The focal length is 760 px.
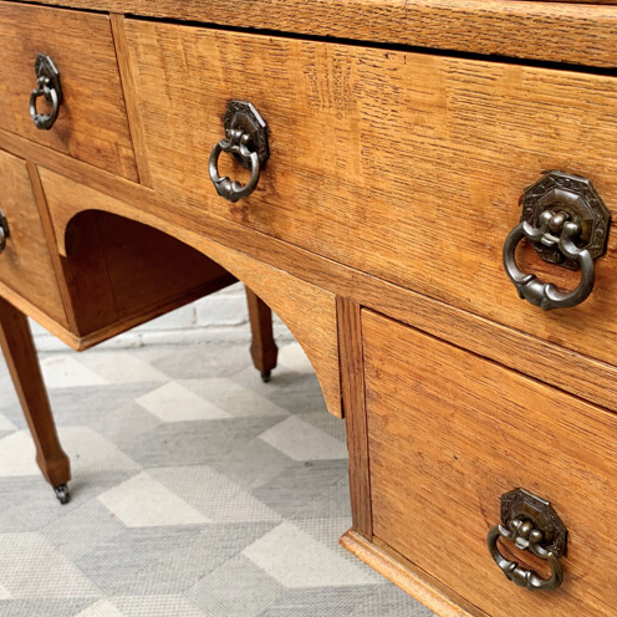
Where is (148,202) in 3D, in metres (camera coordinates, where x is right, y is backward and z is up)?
(-0.14, -0.67, 0.09)

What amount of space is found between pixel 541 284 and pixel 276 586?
0.88m

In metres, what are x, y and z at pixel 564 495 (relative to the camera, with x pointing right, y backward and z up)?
(0.15, -0.44, -0.11)

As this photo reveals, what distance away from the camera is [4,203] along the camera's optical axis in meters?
0.94

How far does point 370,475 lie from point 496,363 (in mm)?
174

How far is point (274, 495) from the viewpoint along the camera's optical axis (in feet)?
4.29

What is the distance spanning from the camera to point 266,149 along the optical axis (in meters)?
0.52

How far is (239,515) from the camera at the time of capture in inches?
50.0

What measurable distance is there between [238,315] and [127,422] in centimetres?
38

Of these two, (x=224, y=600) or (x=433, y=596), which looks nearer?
(x=433, y=596)

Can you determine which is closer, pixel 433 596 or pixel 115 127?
pixel 433 596

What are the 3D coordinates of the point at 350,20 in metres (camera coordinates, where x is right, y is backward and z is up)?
(0.02, -0.42, 0.16)

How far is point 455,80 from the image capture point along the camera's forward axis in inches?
15.3

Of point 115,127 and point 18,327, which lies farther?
point 18,327

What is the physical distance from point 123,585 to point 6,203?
589mm

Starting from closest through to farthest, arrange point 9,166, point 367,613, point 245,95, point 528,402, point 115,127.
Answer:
point 528,402
point 245,95
point 115,127
point 9,166
point 367,613

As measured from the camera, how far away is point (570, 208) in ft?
1.17

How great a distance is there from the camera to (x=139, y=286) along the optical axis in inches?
41.5

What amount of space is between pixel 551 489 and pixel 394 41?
0.89ft

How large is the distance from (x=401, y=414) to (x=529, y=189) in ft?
0.67

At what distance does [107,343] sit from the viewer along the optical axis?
70.3 inches

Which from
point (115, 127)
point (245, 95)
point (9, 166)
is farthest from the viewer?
point (9, 166)

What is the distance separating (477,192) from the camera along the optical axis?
40cm
